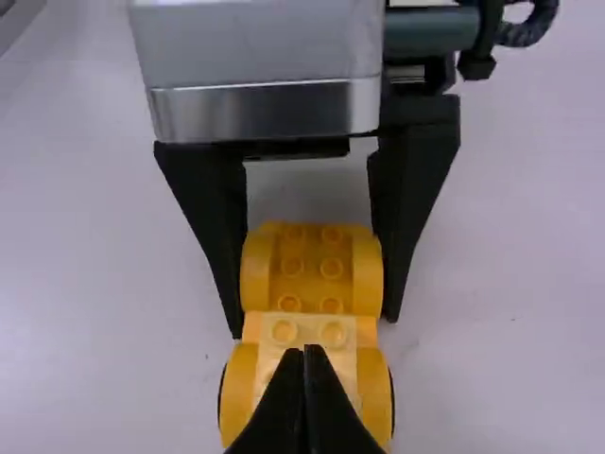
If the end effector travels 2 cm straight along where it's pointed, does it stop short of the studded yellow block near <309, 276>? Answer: Yes
